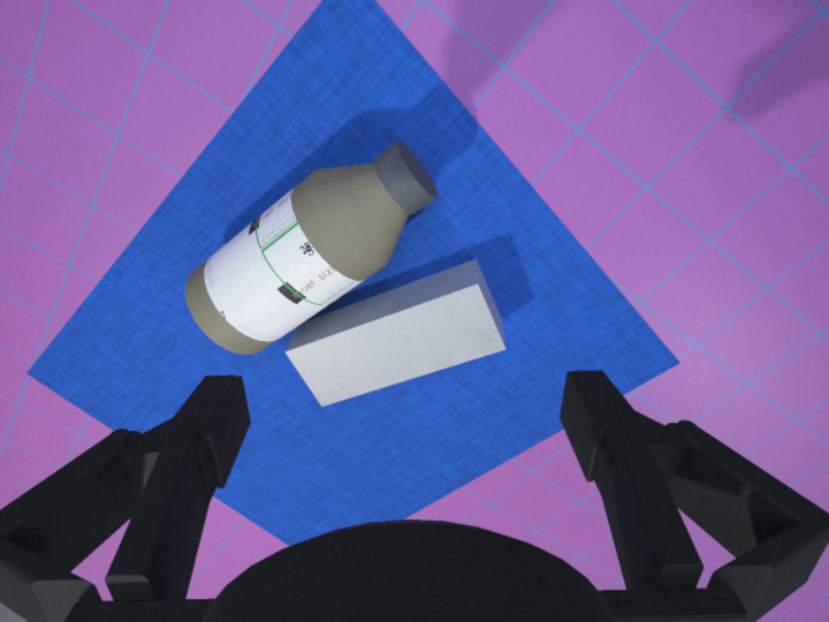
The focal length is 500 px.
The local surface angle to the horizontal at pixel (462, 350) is 0 degrees.
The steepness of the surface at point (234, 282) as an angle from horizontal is 28 degrees.
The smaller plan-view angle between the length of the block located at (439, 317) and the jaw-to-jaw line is 24 degrees.
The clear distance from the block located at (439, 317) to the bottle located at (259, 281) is 0.8 centimetres.
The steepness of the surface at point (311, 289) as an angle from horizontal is 24 degrees.
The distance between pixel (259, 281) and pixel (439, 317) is 8.9 centimetres.
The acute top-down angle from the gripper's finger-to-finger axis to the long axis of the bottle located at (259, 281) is 38 degrees.
